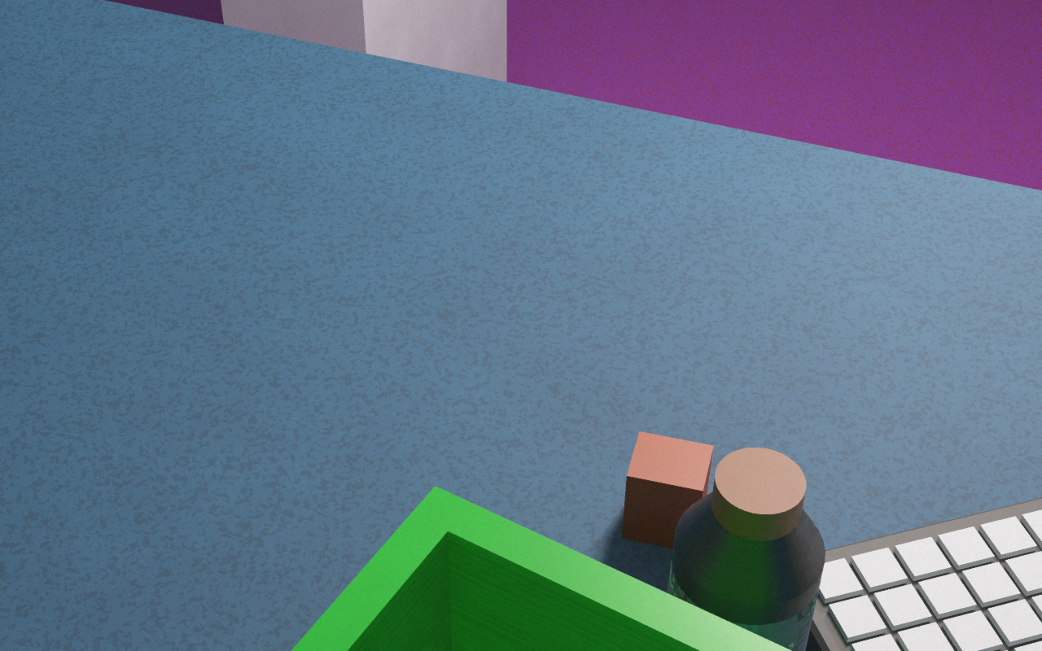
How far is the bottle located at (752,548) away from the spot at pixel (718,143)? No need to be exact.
Best guess: 38 centimeters.
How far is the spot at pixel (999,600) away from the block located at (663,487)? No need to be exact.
Best guess: 13 centimeters.
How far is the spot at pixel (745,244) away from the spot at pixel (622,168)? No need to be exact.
Best guess: 9 centimeters.
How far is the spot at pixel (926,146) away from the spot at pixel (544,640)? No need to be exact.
Best guess: 175 centimeters.
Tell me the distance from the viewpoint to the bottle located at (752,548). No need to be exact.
I'd estimate 48 centimeters.
